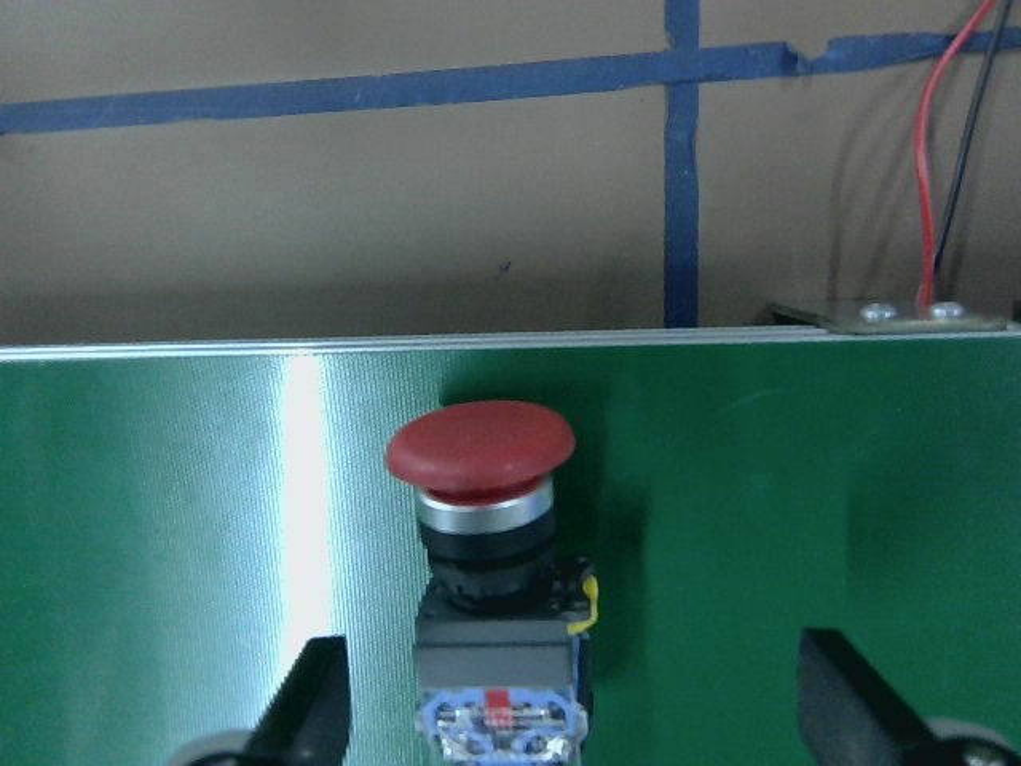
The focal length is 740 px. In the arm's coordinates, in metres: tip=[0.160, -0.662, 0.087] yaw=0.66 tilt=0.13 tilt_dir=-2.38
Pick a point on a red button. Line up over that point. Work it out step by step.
Red button: pixel (480, 450)
Where the gripper would land: (569, 655)
Gap right in the picture: about -0.017 m
Gap up in the picture: about 0.046 m
Picture right, in the arm's axes = (cos(yaw), sin(yaw)) = (cos(0.66), sin(0.66)) = (0.790, 0.613)
Picture up, in the arm's axes = (-sin(yaw), cos(yaw)) = (-0.613, 0.790)
Move = gap right * picture right + gap up * picture up = -0.017 * (0.790, 0.613) + 0.046 * (-0.613, 0.790) = (-0.042, 0.026) m
Target = tip + move = (0.160, -0.662) + (-0.042, 0.026) = (0.118, -0.636) m
Distance to move = sqrt((-0.042)^2 + 0.026^2) = 0.049 m
Already lined up (within 0.02 m)? 0.049 >= 0.02, so no
